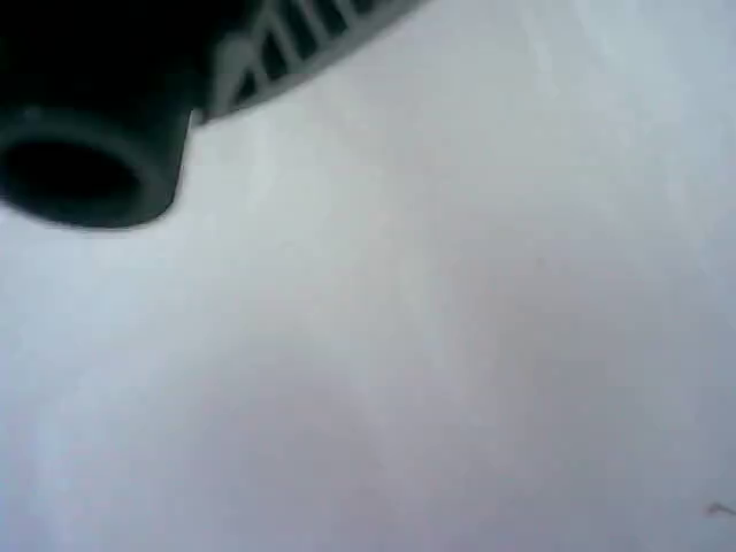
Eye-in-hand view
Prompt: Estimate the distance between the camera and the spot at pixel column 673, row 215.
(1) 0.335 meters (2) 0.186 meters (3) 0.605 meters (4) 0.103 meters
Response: (2)

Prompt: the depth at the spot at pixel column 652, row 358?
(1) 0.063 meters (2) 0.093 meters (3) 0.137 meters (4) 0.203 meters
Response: (4)

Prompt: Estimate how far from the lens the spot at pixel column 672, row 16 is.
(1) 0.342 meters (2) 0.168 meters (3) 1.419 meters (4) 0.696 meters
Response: (2)

